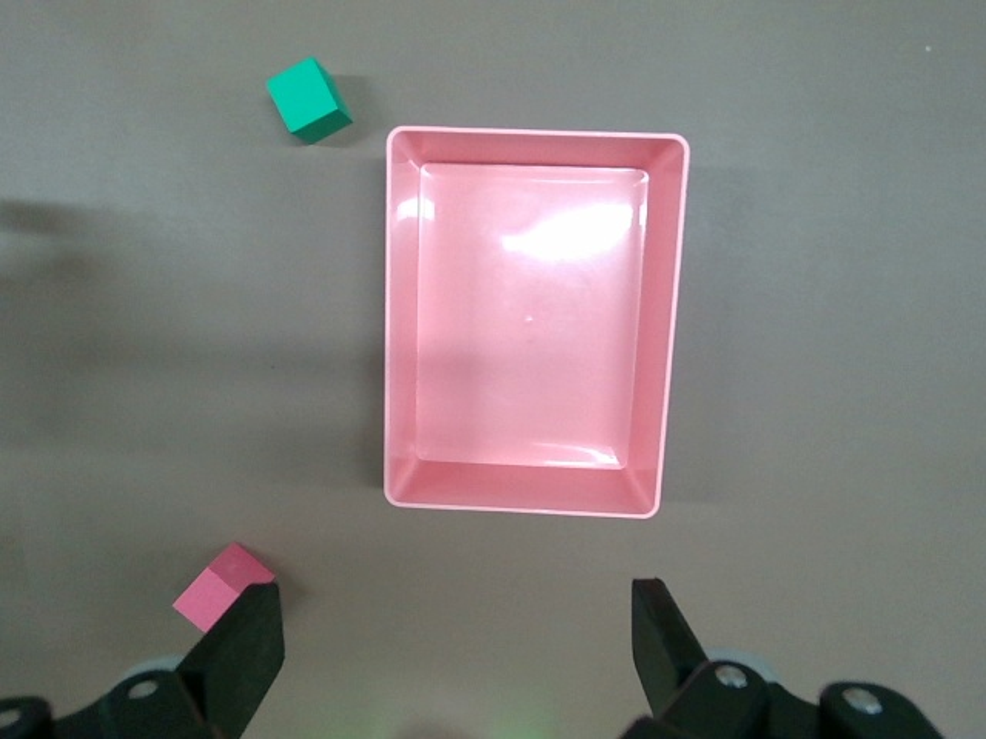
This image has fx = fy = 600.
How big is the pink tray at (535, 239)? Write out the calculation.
Physical span ≈ 32.6 cm
Opposite edges: (527, 512), (538, 132)
Apparent span = √((538 - 527)² + (512 - 132)²) = 380 px
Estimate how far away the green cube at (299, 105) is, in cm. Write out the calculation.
Physical span ≈ 5.4 cm
Opposite edges: (280, 115), (335, 88)
Apparent span = √((335 - 280)² + (115 - 88)²) = 61 px
Distance = focal length × physical span / apparent span = 600 × 5.4 / 61 = 53.1 cm
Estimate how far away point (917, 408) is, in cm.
59.2
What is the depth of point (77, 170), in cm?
58.4
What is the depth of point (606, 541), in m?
0.631
